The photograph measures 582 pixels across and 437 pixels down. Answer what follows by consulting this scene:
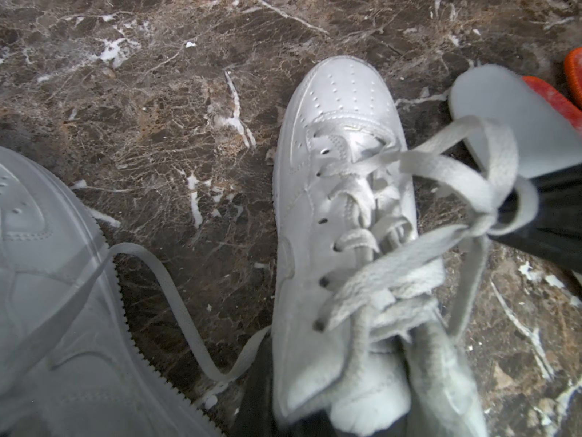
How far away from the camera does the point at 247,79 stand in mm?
209

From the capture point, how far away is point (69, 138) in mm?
174

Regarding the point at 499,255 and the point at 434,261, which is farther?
the point at 499,255

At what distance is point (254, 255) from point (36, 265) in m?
0.114

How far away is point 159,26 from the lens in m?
0.207

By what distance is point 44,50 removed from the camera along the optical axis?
0.186 metres

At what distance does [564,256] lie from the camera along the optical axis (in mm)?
104

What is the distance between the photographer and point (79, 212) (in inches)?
5.76

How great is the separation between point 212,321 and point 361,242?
0.410ft

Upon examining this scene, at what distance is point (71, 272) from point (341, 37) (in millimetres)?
272

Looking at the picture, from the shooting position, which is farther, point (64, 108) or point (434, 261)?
point (64, 108)

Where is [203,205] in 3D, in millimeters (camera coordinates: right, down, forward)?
(-65, -9, 179)

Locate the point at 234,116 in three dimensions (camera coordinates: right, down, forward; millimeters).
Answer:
(-48, -79, 199)

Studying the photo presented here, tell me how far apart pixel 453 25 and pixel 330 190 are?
281 mm

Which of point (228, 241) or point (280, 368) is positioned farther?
point (228, 241)

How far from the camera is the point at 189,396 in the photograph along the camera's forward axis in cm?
15.2

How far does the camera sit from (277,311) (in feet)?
0.273

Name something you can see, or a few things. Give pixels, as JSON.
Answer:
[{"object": "loose laces", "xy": [463, 170]}]
